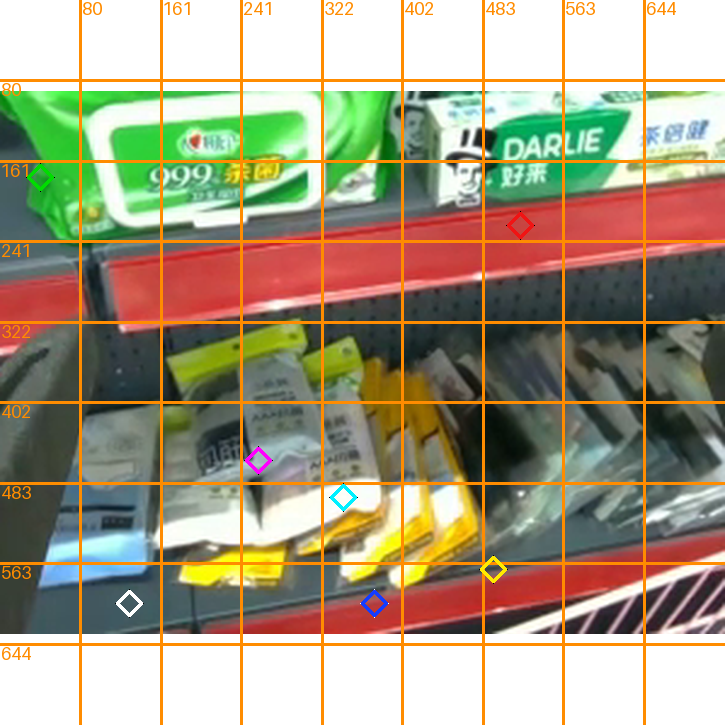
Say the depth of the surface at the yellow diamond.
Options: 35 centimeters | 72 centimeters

72 centimeters

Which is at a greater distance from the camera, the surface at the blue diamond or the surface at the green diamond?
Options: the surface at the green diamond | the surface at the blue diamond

the surface at the blue diamond

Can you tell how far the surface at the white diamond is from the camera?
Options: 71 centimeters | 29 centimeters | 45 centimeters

71 centimeters

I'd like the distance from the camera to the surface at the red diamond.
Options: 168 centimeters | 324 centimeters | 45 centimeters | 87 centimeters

45 centimeters

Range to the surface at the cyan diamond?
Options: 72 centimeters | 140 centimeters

72 centimeters

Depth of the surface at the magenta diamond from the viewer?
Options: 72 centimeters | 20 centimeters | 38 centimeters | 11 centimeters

72 centimeters

